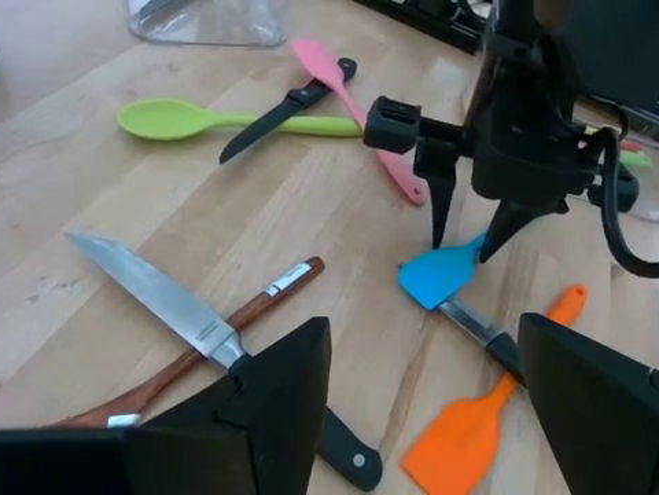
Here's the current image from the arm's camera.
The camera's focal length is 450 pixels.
Q1. Suppose a cable pulls the orange spatula seen at column 448, row 459 and the small black-handled knife seen at column 308, row 95 toward the lens at the same speed. Does the small black-handled knife seen at column 308, row 95 arrive first?
A1. no

Q2. If you slide a sheet of paper down over the printed photo from its top edge, which of the brown-handled spoon seen at column 131, row 403 or the small black-handled knife seen at column 308, row 95 gets hidden first?
A2. the small black-handled knife

Q3. In the unaltered camera image, is the brown-handled spoon seen at column 131, row 403 to the right or left of the gripper?
A3. left

Q4. Suppose a tracker confused the two and placed the brown-handled spoon seen at column 131, row 403 at the orange spatula seen at column 448, row 459's location. In the image, is its error toward the right or left?
A4. right

Q5. If the green spoon seen at column 154, row 118 and the small black-handled knife seen at column 308, row 95 were both pushed leftward across the camera's view, which of the green spoon seen at column 154, row 118 or the small black-handled knife seen at column 308, row 95 would be in the lead?
A5. the green spoon

Q6. For a person standing opposite the camera and facing it, which side of the orange spatula seen at column 448, row 459 is the steel knife seen at column 186, row 314 on from their point of view, right or left?
A6. right

